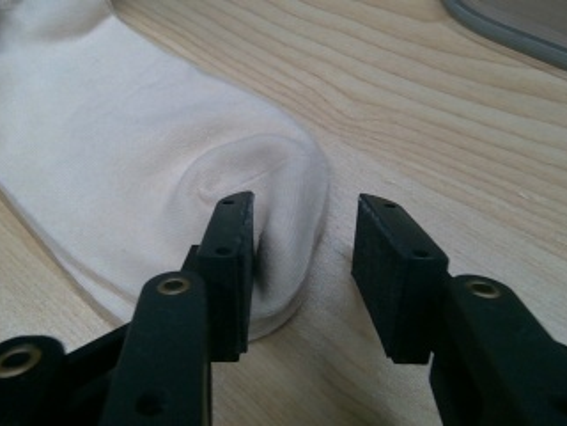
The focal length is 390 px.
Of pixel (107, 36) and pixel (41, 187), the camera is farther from pixel (107, 36).
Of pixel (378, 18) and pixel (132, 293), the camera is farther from pixel (378, 18).
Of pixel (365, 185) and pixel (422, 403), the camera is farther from pixel (365, 185).
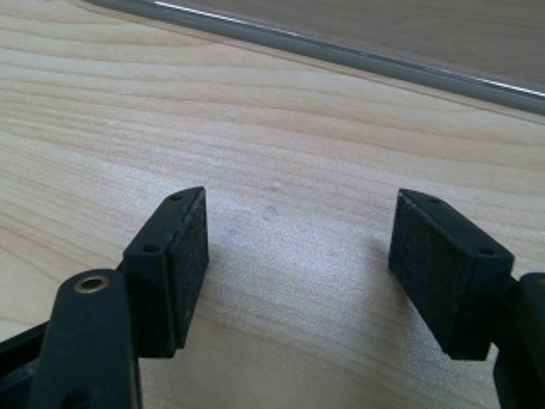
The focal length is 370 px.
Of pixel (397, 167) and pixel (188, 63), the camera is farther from pixel (188, 63).
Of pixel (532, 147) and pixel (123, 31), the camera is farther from pixel (123, 31).
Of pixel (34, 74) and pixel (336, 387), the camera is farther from pixel (34, 74).
